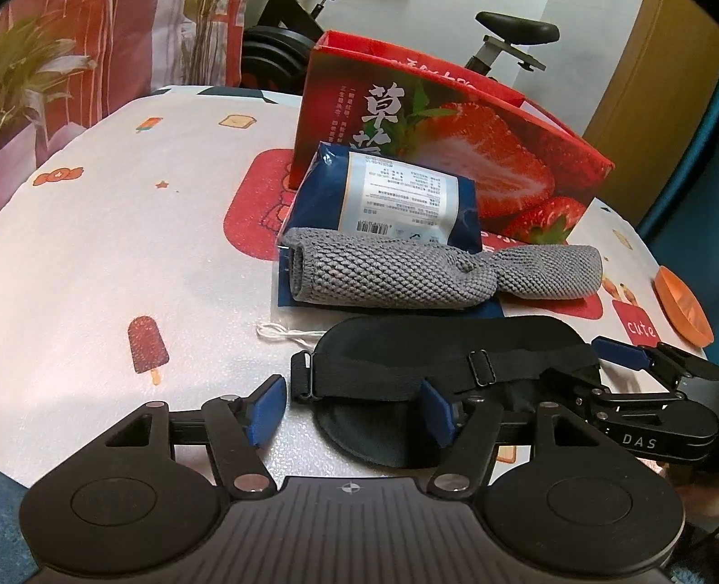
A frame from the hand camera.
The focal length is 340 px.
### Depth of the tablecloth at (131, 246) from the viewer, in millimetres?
Roughly 198 millimetres.

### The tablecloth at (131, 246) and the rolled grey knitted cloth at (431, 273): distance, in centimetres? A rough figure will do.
That's roughly 20 centimetres.

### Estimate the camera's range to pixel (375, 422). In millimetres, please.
That's 149 millimetres.

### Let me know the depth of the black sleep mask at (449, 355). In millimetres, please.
Estimated at 185 millimetres.

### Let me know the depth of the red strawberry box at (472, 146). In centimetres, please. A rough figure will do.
About 26 centimetres from the camera.

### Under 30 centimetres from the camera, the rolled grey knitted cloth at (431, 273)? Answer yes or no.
yes

